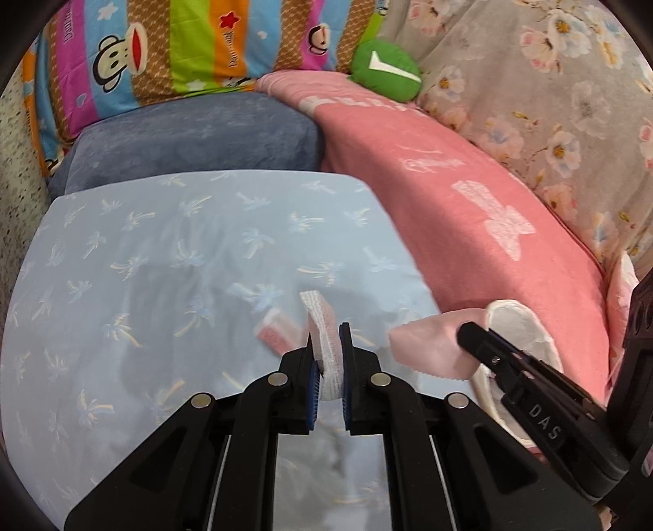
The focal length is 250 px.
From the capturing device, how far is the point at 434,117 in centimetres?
98.4

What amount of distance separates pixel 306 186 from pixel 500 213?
0.460m

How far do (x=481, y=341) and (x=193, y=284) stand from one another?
0.909 ft

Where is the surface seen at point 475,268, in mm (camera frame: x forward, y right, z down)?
(422, 272, 2)

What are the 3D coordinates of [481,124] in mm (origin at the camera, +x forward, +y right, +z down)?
(806, 639, -608)

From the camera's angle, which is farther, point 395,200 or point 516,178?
point 516,178

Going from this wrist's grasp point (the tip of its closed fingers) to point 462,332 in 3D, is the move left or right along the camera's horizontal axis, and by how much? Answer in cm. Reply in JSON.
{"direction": "right", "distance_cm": 8.8}

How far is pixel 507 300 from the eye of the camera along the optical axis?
1.139ft

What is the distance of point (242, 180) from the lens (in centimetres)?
38.0

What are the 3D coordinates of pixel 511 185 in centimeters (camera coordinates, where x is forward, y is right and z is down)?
(67.4, 61.9, -28.3)

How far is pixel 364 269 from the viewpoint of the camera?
332mm

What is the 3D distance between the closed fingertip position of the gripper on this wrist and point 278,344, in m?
0.129

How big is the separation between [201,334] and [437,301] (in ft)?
1.487

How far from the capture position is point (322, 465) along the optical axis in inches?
6.87

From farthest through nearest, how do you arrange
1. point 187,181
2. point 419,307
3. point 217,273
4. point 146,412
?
1. point 187,181
2. point 419,307
3. point 217,273
4. point 146,412

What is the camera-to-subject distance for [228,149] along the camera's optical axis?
51.8cm

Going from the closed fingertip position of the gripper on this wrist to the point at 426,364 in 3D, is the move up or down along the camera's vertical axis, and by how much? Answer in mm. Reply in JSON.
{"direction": "down", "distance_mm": 36}

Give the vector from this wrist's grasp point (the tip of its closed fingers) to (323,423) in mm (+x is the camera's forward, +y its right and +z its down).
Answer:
(70, -8, 110)

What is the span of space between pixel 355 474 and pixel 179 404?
0.573ft

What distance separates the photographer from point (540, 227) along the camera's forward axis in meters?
0.553

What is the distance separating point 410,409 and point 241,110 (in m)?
0.811

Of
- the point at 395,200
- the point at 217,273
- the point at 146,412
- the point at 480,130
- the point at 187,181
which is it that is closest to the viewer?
the point at 146,412

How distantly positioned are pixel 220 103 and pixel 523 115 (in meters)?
1.105

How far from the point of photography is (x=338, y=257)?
333 millimetres

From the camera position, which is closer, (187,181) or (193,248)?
(193,248)

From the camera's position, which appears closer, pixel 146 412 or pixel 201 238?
pixel 146 412

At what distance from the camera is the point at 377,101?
2.549ft
